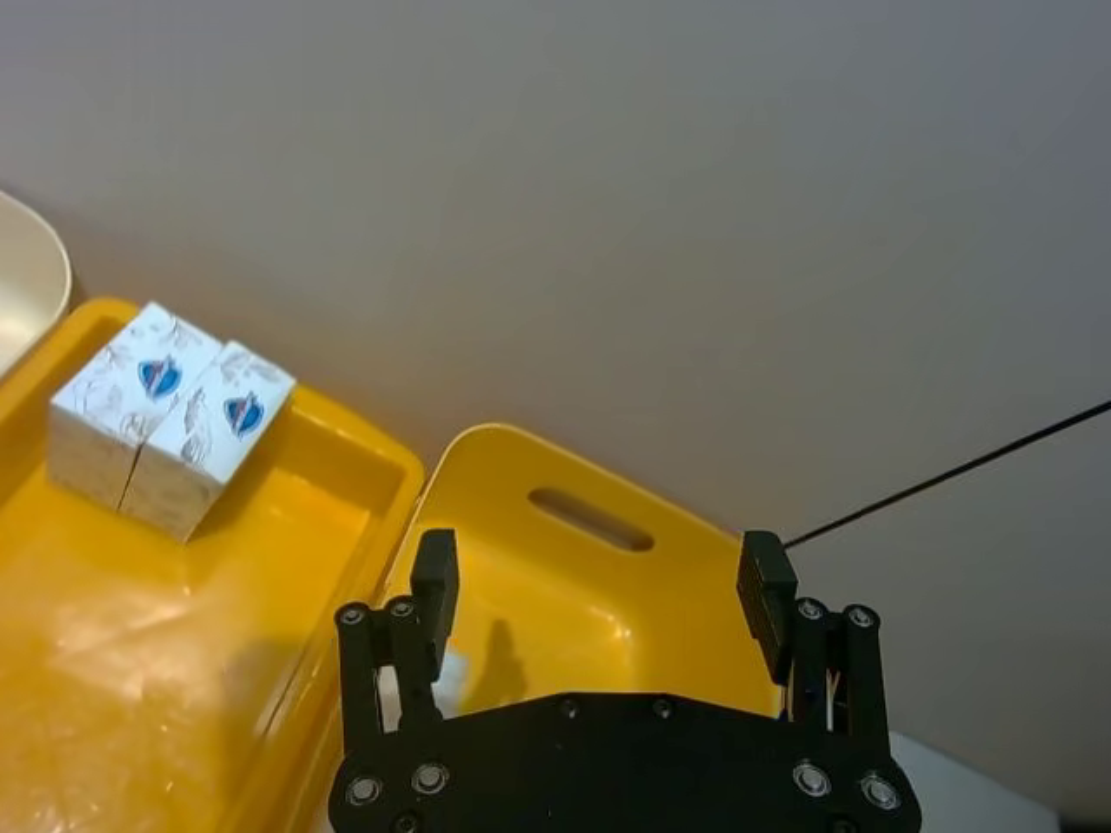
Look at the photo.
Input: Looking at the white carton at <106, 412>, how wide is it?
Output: 3.5 centimetres.
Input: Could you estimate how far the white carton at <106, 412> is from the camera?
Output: 26.7 centimetres.
